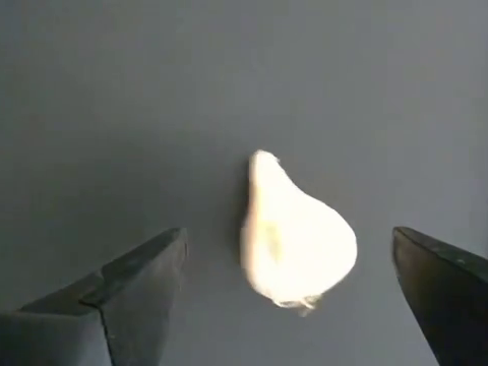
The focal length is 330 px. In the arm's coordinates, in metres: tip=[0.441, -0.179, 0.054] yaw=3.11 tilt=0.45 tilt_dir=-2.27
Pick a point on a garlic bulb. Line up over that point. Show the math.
Garlic bulb: at (299, 239)
Where the gripper would land: (268, 230)
Error right in the image ≈ 0.012 m
Error up in the image ≈ -0.003 m
Image right, in the arm's axes = (cos(yaw), sin(yaw)) = (cos(3.11), sin(3.11)) = (-1.000, 0.032)
Image up, in the arm's axes = (-sin(yaw), cos(yaw)) = (-0.032, -1.000)
Move = error right · image right + error up · image up = 0.012 · (-1.000, 0.032) + (-0.003) · (-0.032, -1.000) = (-0.012, 0.003) m
Goal = tip + move = (0.441, -0.179) + (-0.012, 0.003) = (0.429, -0.176) m
Length of the move = √((-0.012)² + 0.003²) = 0.012 m
Lined up already (within 0.02 m)? 0.012 < 0.02, so yes
